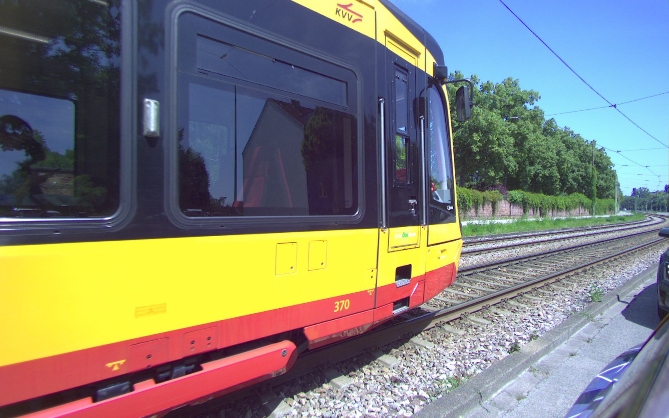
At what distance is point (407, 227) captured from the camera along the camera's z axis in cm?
339

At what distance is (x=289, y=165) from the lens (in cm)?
351

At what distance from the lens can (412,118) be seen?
357 centimetres

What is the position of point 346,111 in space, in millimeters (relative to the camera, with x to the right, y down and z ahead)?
(139, -746, 2862)

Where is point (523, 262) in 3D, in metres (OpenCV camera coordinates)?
(5.40, 1.55, 9.65)

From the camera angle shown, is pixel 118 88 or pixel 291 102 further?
pixel 291 102

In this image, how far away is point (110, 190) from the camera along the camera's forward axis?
170 centimetres

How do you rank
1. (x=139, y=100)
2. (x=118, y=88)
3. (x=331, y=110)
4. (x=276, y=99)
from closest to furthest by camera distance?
1. (x=118, y=88)
2. (x=276, y=99)
3. (x=331, y=110)
4. (x=139, y=100)

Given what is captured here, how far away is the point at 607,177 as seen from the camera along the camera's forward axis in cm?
7375

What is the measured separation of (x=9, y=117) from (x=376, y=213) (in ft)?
7.76

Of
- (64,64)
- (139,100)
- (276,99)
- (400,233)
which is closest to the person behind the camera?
(64,64)

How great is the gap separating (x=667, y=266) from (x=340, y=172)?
4.65 meters

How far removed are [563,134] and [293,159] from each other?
71682 mm

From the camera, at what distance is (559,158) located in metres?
49.6

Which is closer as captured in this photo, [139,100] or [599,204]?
[139,100]

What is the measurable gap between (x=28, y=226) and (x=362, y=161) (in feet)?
7.08

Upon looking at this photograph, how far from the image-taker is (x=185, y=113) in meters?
4.35

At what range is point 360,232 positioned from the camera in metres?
2.85

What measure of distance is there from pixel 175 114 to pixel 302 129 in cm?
186

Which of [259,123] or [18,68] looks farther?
[259,123]

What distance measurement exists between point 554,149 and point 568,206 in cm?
841

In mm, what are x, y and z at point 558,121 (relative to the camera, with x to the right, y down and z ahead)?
(34730, -12179, 52524)

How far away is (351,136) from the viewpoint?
280cm
